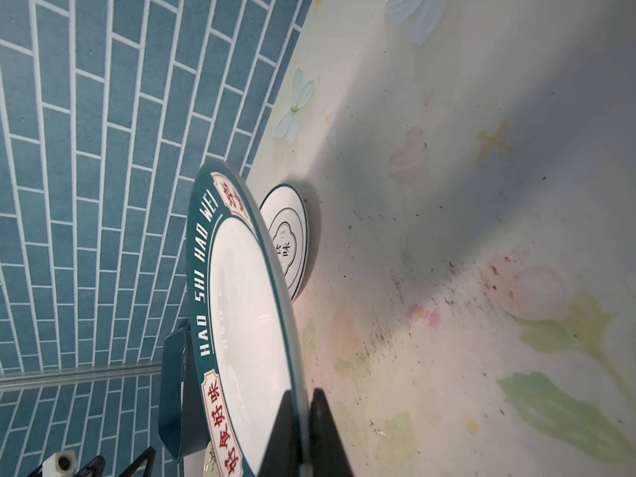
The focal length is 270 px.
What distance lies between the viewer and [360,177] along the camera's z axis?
0.958 feet

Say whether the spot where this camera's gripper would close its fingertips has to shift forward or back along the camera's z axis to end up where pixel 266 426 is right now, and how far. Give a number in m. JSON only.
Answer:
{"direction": "forward", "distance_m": 0.043}

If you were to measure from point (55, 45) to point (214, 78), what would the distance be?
0.216m

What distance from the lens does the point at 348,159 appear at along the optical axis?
1.020ft

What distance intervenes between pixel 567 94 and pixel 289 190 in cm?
28.1

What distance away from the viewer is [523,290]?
0.167 meters

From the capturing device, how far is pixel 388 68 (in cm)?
28.0

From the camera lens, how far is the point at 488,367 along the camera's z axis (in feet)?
0.576

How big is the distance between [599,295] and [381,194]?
0.523ft

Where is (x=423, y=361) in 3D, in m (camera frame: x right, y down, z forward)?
(0.080, 0.089, 0.209)

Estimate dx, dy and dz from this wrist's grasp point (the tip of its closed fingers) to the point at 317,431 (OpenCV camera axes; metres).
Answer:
(0.007, -0.005, -0.021)

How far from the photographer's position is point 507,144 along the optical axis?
0.186 metres

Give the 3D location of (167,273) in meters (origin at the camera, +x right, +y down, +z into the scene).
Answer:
(-0.407, 0.090, 0.694)

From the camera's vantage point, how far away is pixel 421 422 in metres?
0.203

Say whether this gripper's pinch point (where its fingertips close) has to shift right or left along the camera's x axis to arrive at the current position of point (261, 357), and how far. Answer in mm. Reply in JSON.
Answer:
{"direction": "left", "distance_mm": 24}

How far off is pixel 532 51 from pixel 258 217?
0.671 ft

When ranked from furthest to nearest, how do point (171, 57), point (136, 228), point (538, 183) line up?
point (136, 228) → point (171, 57) → point (538, 183)

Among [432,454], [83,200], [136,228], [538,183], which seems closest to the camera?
[538,183]

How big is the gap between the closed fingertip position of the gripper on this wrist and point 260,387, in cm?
6.0

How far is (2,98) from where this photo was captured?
37.5 centimetres

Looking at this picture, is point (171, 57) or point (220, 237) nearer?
point (220, 237)

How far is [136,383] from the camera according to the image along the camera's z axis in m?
0.859

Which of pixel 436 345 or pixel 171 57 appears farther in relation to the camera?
pixel 171 57

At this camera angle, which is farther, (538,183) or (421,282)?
(421,282)

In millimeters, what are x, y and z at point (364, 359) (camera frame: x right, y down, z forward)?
(43, 108, 254)

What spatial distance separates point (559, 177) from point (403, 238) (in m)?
0.104

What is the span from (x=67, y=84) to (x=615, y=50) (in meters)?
0.605
